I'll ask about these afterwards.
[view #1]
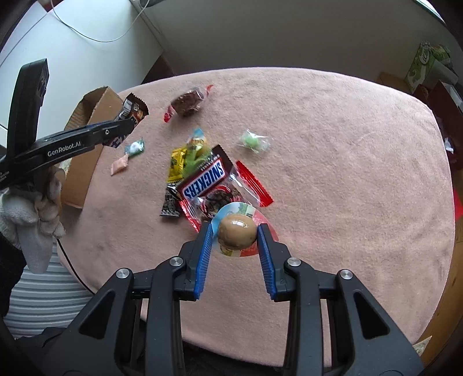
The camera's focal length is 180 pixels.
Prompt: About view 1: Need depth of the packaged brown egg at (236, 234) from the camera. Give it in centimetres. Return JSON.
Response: {"result_cm": 11.0}

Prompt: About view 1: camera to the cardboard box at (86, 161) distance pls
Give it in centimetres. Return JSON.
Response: {"result_cm": 25.4}

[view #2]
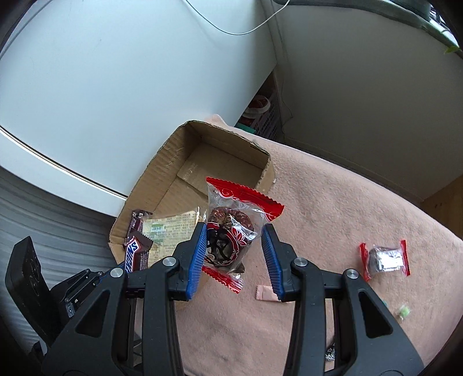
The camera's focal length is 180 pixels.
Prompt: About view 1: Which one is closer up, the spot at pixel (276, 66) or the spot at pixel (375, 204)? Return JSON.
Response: {"result": "spot at pixel (375, 204)"}

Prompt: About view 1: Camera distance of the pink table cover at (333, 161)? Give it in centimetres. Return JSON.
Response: {"result_cm": 17.5}

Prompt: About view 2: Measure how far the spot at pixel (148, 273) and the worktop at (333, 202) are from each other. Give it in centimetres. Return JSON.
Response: {"result_cm": 23.0}

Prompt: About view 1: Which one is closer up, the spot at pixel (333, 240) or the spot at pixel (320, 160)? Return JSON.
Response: {"result": "spot at pixel (333, 240)"}

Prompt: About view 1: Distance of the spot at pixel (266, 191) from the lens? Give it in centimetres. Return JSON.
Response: {"result_cm": 18.6}

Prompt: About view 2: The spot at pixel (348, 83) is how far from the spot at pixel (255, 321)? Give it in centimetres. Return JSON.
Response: {"result_cm": 67.1}

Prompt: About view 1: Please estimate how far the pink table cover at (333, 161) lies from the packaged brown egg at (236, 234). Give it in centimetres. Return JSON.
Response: {"result_cm": 13.8}

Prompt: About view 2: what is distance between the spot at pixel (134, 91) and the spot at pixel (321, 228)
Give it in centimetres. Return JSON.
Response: {"result_cm": 33.4}

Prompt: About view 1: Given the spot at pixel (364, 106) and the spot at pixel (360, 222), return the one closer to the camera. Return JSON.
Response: {"result": "spot at pixel (360, 222)"}

